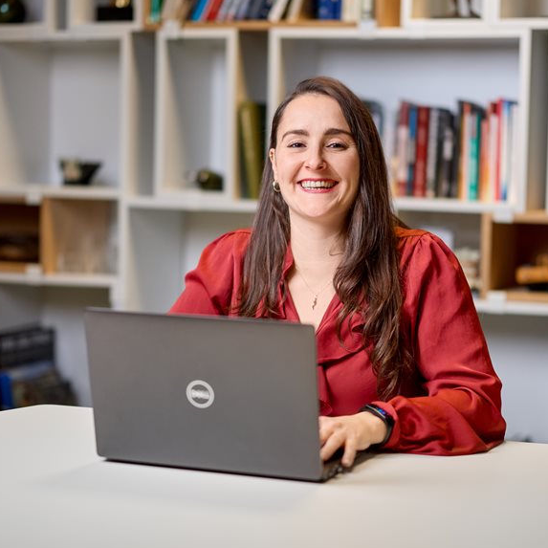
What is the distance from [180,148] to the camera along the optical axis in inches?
130

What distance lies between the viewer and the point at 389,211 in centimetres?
191

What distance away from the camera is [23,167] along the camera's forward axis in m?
3.64

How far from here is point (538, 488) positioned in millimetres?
1323

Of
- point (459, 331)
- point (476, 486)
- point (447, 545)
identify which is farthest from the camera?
point (459, 331)

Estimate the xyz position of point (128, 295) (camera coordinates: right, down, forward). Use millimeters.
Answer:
(-472, 71, 3290)

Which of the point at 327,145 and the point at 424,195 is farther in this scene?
the point at 424,195

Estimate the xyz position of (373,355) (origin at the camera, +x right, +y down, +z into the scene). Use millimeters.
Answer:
(175, 143, 1774)

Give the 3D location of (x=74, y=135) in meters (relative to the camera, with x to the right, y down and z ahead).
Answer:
(-0.74, -0.51, 3.73)

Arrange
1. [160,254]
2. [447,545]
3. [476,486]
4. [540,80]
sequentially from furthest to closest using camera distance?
[160,254] > [540,80] > [476,486] > [447,545]

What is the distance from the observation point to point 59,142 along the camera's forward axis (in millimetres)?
3760

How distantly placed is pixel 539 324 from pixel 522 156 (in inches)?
25.4

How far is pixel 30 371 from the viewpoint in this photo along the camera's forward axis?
3611 mm

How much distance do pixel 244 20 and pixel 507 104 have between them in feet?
2.74

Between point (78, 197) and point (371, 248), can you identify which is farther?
point (78, 197)

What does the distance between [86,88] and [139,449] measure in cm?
252

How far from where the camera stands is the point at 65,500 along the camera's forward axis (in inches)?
49.5

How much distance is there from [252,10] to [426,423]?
186 cm

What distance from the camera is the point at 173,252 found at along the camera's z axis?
3.52 meters

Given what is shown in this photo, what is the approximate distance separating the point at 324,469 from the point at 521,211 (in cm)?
167

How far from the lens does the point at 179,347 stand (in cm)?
133

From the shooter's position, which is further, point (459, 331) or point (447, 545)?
point (459, 331)

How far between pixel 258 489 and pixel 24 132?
261 centimetres
